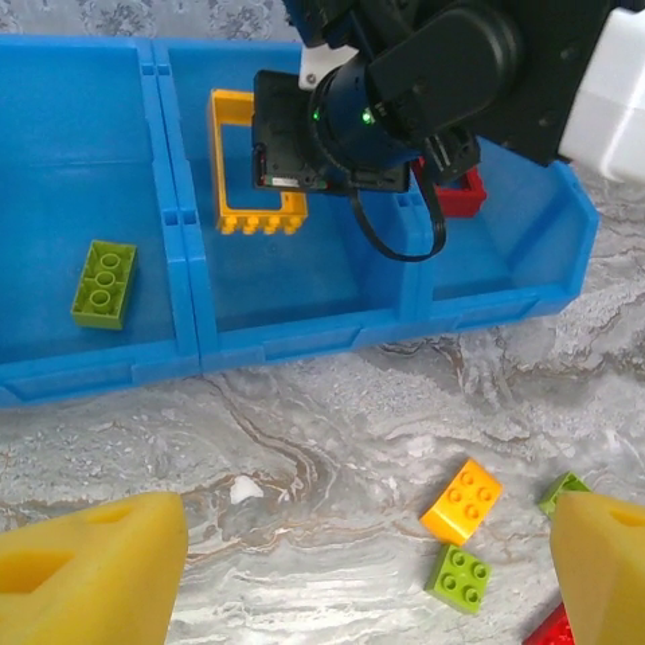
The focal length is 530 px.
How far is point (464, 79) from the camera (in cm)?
17.6
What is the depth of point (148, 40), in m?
0.383
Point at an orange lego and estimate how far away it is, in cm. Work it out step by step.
Pixel: (461, 501)
Edges: (436, 538), (488, 473)
Apparent size = sqrt((488 - 436)^2 + (538 - 473)^2) = 83 px
True size ≈ 5.9 cm
Depth = focal length * true size / apparent size = 530 * 5.9 / 83 = 37.7 cm
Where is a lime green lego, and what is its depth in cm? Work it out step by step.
Pixel: (104, 284)
Edges: (79, 280), (129, 290)
Apparent size = sqrt((129 - 79)^2 + (290 - 280)^2) = 51 px
True size ≈ 3.7 cm
Depth = focal length * true size / apparent size = 530 * 3.7 / 51 = 38.5 cm
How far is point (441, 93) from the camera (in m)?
0.185
